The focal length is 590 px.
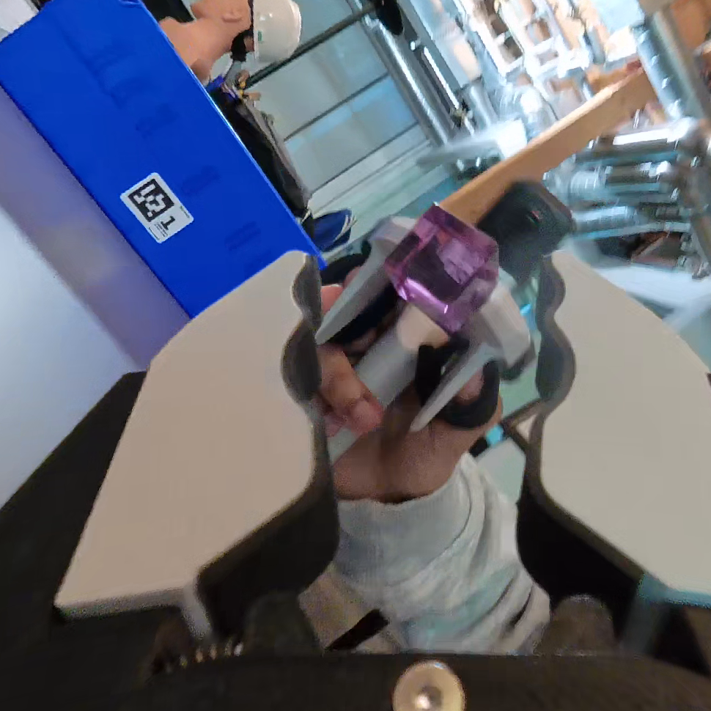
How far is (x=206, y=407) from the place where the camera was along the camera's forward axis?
3.54 inches

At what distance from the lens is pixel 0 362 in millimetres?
215

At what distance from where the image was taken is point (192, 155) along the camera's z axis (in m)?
0.41

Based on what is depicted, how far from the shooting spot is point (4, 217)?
0.29 m

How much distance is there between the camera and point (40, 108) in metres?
0.40

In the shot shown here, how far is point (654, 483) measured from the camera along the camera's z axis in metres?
0.07

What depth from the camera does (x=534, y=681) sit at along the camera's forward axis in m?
0.05

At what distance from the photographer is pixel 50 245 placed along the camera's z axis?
0.31 metres
